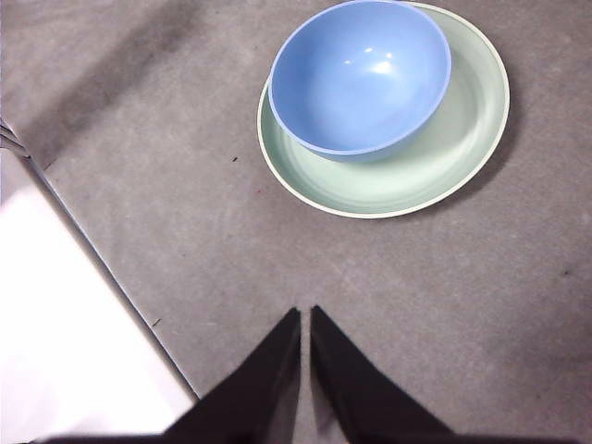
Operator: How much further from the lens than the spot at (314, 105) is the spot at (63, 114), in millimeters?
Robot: Roughly 102 mm
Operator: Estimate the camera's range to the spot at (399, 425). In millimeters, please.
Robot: Roughly 67 mm
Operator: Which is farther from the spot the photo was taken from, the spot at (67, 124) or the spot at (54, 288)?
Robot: The spot at (67, 124)
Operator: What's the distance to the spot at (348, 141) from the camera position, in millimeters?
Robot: Roughly 356 mm
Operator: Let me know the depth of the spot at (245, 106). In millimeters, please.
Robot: Roughly 407 mm
